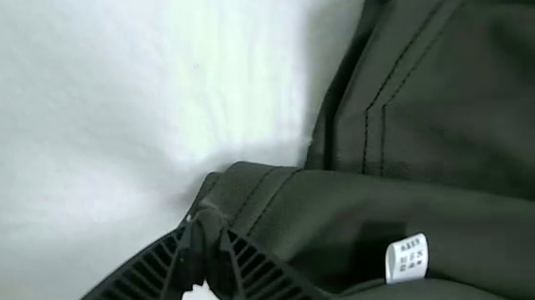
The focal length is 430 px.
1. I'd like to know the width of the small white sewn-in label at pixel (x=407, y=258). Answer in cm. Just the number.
1.5
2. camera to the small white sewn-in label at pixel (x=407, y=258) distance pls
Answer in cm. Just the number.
14.7
